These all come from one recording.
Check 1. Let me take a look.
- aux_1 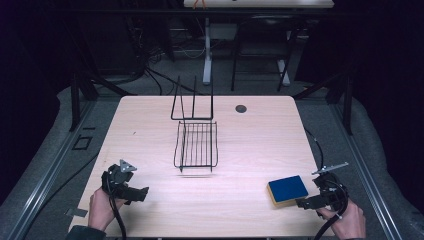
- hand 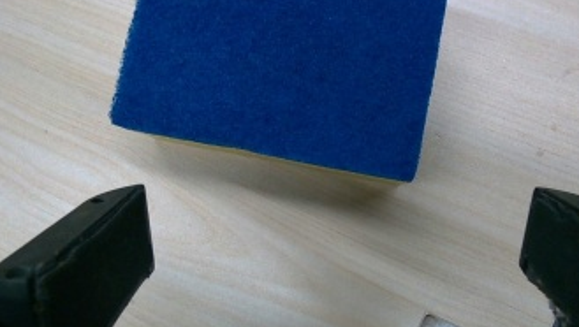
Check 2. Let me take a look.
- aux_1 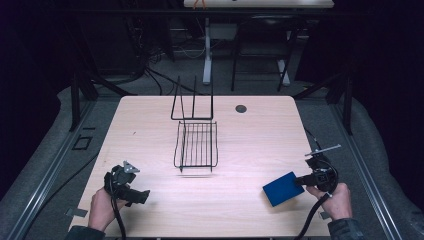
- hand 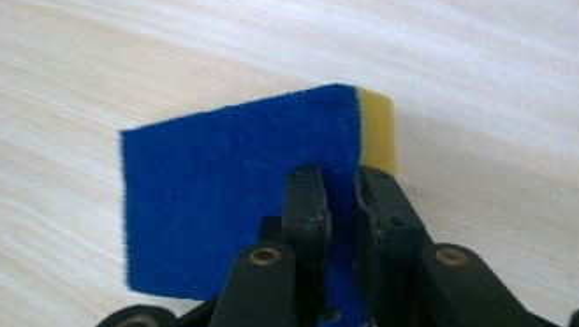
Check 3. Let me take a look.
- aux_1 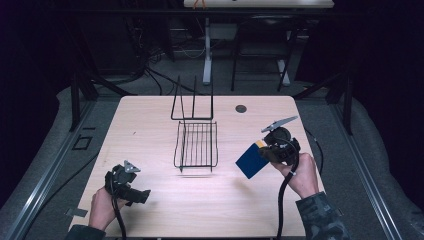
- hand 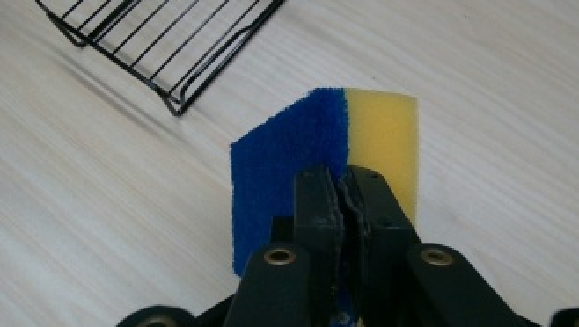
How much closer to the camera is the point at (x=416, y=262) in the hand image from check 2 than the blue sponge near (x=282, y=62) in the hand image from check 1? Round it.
6 centimetres.
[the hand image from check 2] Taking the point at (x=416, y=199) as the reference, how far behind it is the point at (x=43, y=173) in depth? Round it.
5 centimetres.
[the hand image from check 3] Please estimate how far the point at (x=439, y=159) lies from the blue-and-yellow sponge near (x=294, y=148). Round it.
18 centimetres.
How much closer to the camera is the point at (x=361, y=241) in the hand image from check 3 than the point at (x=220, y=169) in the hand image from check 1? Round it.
9 centimetres.
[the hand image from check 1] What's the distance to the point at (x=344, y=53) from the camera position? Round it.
13 centimetres.
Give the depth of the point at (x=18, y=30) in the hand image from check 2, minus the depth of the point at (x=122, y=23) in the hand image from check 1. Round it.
5 centimetres.
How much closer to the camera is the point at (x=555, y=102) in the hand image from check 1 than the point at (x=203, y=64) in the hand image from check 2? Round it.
5 centimetres.
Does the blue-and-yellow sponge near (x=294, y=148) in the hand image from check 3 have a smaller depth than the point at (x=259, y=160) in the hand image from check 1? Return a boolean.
True
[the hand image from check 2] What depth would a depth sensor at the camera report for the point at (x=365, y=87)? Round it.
17 centimetres.
